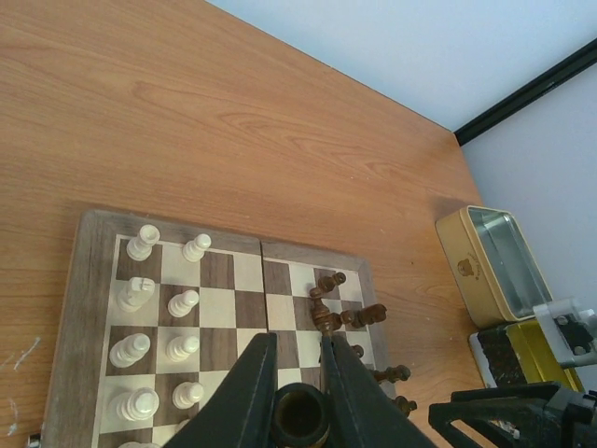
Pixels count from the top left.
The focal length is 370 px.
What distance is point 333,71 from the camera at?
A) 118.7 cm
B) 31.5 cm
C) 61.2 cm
C
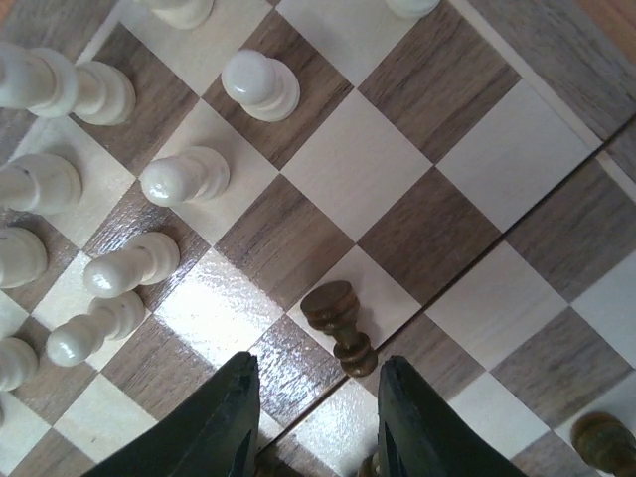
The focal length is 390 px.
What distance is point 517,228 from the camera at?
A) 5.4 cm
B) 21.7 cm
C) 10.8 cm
C
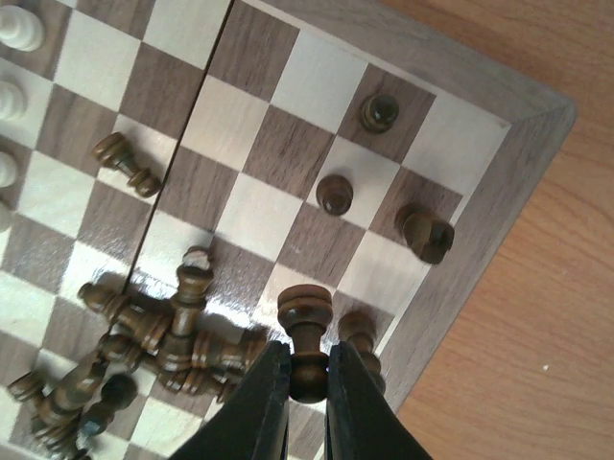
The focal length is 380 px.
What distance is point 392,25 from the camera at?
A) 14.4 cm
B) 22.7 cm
A
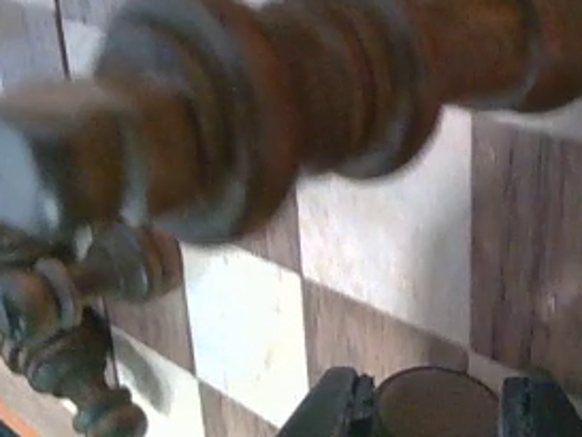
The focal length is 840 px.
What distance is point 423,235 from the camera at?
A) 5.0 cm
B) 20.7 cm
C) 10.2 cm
C
